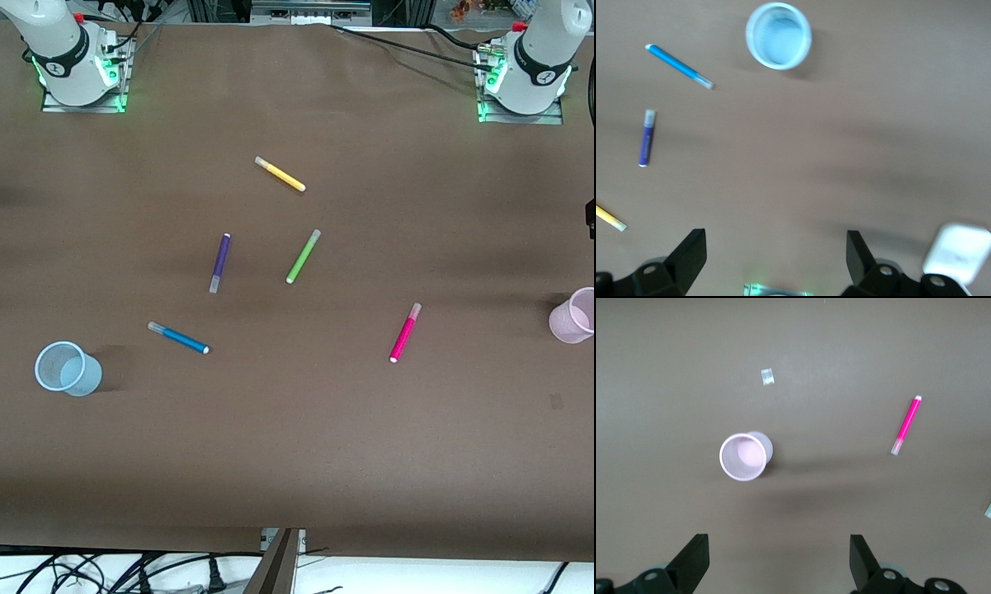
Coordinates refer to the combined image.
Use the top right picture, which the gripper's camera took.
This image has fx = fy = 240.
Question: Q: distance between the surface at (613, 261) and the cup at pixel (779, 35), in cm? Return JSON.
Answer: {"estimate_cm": 70.4}

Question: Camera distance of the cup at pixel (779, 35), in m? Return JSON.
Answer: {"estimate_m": 0.418}

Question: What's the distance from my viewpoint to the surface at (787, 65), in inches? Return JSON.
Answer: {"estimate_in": 14.2}

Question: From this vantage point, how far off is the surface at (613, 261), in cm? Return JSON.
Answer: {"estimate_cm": 62.8}

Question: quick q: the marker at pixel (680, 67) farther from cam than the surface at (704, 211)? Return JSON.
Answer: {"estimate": false}

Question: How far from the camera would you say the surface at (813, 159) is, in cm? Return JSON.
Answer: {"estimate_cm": 51.2}

